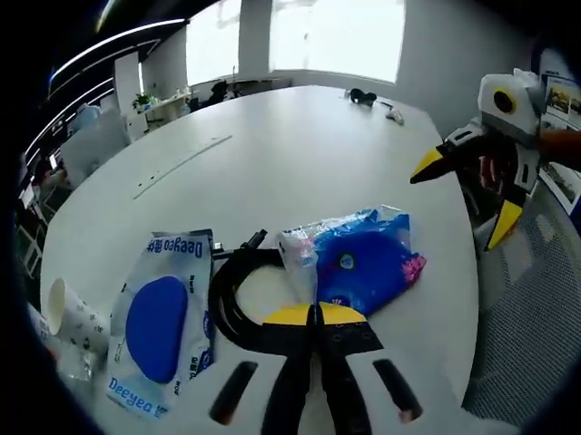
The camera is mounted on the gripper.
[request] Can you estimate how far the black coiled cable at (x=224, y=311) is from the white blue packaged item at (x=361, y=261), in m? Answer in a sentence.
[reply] Measured in 3D, the distance from the white blue packaged item at (x=361, y=261) to the black coiled cable at (x=224, y=311) is 0.123 m.
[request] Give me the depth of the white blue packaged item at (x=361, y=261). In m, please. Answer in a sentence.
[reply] The camera is separated from the white blue packaged item at (x=361, y=261) by 0.152 m.
